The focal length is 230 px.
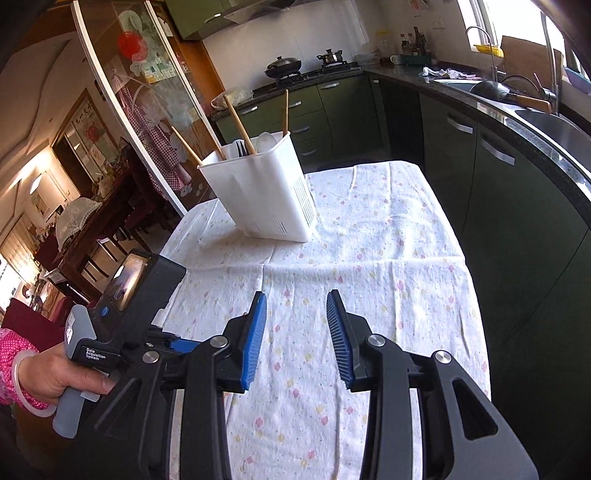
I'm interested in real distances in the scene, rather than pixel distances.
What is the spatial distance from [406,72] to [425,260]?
124.6 centimetres

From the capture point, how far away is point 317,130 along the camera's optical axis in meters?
1.689

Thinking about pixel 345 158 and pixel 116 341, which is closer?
pixel 116 341

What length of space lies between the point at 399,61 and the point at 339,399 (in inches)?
78.60

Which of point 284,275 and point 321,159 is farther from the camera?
point 321,159

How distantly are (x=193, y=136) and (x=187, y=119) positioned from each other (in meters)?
0.147

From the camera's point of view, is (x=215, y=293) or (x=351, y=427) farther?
(x=215, y=293)

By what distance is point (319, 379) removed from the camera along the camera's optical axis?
208 millimetres

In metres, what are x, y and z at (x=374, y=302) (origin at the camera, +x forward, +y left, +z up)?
(0.249, -0.095, -0.068)

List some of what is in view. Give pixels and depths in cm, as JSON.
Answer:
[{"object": "white plastic utensil holder", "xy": [259, 192], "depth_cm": 29.9}]

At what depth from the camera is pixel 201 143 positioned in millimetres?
1500

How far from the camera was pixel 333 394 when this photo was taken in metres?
0.191

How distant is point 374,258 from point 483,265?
1.829 ft

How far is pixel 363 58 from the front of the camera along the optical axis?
1499 mm

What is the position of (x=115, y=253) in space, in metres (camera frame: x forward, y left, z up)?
(2.328, 2.333, -0.116)

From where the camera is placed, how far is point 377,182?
15.66 inches

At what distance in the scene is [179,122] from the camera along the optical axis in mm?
1250

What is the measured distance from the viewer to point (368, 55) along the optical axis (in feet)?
4.820
